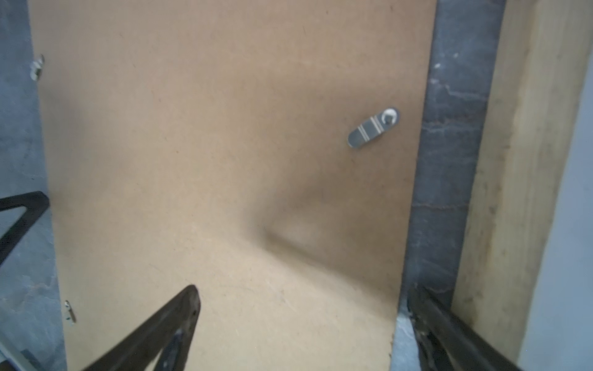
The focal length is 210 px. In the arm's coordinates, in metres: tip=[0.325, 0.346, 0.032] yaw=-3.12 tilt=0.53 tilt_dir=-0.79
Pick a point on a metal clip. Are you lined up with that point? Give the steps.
Metal clip: at (380, 122)
Going straight down, the gripper lands at: (314, 275)
Offset right in the picture: about 0.031 m
Offset up in the picture: about 0.073 m
Picture right, in the arm's axes = (cos(yaw), sin(yaw)) = (cos(-3.12), sin(-3.12)) = (-1.000, -0.022)
Picture up, in the arm's axes = (-sin(yaw), cos(yaw)) = (0.022, -1.000)
Move = offset right * picture right + offset up * picture up = 0.031 * (-1.000, -0.022) + 0.073 * (0.022, -1.000) = (-0.029, -0.074) m
Goal = tip + move = (0.325, 0.346) + (-0.029, -0.074) = (0.296, 0.272) m
Distance to move = sqrt((-0.029)^2 + (-0.074)^2) = 0.079 m
Lined up (within 0.02 m)? 0.079 >= 0.02, so no
